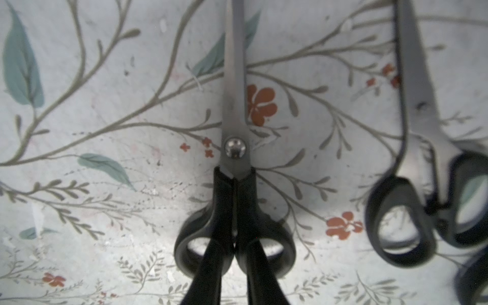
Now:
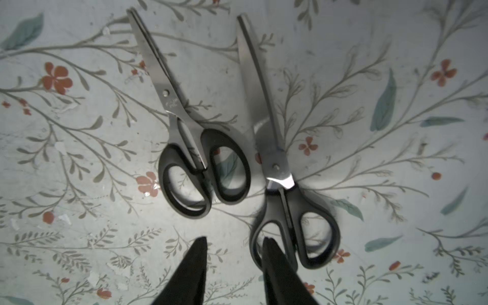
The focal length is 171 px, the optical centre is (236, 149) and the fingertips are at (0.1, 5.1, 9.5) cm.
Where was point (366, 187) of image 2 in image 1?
out of view
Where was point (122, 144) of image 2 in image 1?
[322, 181]
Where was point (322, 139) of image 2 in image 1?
out of view
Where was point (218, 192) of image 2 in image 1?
[452, 233]
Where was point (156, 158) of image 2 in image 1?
[362, 194]
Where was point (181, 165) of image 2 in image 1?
[411, 204]
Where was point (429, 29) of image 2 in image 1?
out of view
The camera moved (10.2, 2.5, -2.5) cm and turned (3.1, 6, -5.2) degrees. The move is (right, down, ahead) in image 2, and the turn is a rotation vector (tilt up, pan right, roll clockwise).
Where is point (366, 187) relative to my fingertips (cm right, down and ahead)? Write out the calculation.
Match in image 1: out of view, so can't triangulate
Estimated depth ≈ 12.6 cm
Right of the camera ≈ 9.6 cm
Down from the camera ≈ 2.6 cm
From the fingertips = (right, down, depth) − fingertips = (9.6, 2.6, 12.6) − (0.1, 5.1, 9.5) = (9.5, -2.5, 3.1) cm
Between the fingers? no
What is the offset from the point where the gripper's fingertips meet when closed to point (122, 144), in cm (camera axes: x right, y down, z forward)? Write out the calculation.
Match in image 1: (322, 181)
Lens distortion: small
Without the rotation = (322, 181) rotated by (-3.1, -6, 5.2) degrees = (298, 196)
Shift in x = 298 − 122 = 176 px
Pixels from centre = 298 − 236 = 62 px
Depth = (focal length × move right − pixels from centre × move ahead) ÷ shift = (171 × 10.2 − 62 × (-2.5)) ÷ 176 = (1744.2 − (-155)) ÷ 176 = 1899.2 ÷ 176 = 10.8 cm
Right of the camera = (x − centre x) × depth ÷ focal length = (122 − 236) × 10.8 ÷ 171 = -7.2 cm
Down from the camera = (y − centre y) × depth ÷ focal length = (144 − 149) × 10.8 ÷ 171 = -0.3 cm
From the fingertips = (right, down, depth) − fingertips = (-7.2, -0.3, 10.8) − (0.1, 5.1, 9.5) = (-7.3, -5.4, 1.3) cm
Between the fingers? no
